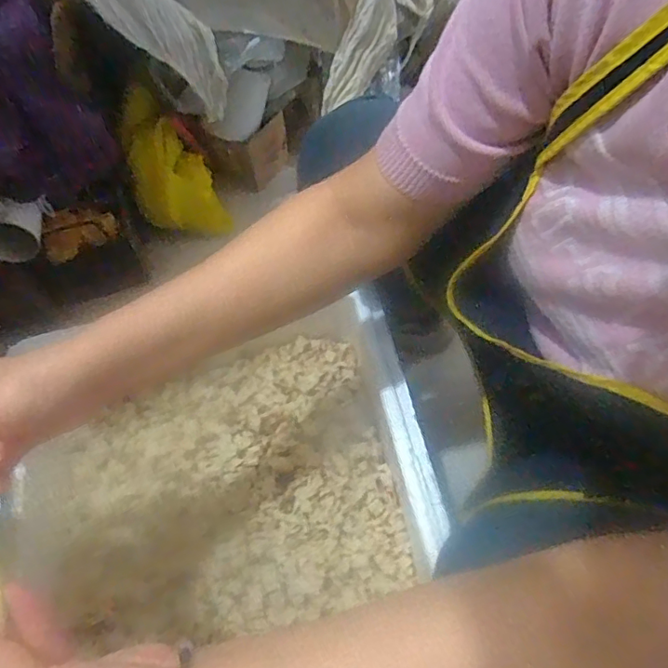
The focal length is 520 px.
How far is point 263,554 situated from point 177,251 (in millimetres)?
621

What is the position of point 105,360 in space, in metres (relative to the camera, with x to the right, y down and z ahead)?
(-0.150, 0.017, 0.344)

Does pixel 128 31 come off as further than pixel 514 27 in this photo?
Yes

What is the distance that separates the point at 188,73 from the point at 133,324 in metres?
0.53

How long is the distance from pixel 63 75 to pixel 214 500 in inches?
24.72

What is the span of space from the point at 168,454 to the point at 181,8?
1.849 feet

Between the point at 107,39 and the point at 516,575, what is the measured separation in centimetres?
83.0

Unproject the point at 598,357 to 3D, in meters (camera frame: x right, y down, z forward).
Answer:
(0.156, 0.014, 0.309)

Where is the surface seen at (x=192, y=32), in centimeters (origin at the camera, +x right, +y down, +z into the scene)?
(-18.8, -40.1, 69.6)

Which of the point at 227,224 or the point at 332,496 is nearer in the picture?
the point at 332,496

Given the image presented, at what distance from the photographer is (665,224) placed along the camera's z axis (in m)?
0.24

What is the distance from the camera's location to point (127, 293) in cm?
97.8

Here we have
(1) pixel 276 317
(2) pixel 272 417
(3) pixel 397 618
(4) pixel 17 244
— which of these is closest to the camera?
(3) pixel 397 618

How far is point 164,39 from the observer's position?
0.68 metres

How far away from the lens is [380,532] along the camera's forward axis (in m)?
0.58

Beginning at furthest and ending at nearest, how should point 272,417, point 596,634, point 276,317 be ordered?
point 272,417, point 276,317, point 596,634

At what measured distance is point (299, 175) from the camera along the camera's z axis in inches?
42.44

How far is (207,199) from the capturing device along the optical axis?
3.252 feet

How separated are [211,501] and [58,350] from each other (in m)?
0.34

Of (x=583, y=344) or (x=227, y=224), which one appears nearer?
(x=583, y=344)

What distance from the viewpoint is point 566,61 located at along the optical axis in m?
0.26

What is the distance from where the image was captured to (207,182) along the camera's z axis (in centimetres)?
97.1

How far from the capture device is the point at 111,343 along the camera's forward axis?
0.35 metres
